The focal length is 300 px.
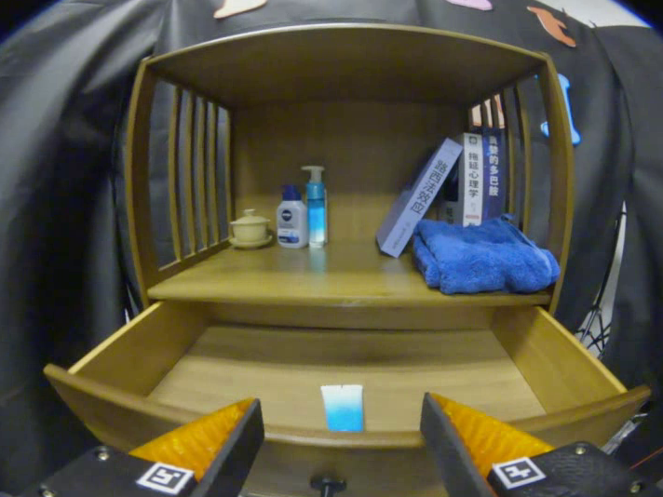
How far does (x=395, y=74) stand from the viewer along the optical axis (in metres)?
0.449

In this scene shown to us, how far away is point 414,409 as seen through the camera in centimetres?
31.1

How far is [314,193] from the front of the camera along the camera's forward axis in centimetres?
60.4

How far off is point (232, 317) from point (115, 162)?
0.615 metres

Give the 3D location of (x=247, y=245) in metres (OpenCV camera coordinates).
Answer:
(-0.171, -0.011, 0.606)

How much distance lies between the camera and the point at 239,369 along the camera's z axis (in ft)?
1.312

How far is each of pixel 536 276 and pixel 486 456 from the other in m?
0.311

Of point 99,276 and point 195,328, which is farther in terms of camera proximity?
point 99,276

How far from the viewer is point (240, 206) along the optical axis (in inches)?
27.22

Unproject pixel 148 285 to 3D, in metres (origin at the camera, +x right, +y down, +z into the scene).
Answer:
(-0.265, 0.052, 0.382)

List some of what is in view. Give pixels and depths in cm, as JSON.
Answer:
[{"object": "blue pump bottle", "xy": [316, 207], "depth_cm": 60.9}, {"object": "lidded cup", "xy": [250, 228], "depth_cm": 60.6}, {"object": "folded blue towel", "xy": [481, 256], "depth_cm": 33.9}, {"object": "countertop", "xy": [337, 279], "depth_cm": 42.4}]

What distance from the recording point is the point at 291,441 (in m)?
0.148

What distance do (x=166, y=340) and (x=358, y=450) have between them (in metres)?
0.356

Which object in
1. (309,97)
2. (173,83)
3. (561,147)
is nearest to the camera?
(561,147)

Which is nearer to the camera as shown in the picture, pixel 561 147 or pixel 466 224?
pixel 561 147

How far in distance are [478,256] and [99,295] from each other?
2.932 feet

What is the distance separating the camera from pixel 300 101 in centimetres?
61.0

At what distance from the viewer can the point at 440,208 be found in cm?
56.3
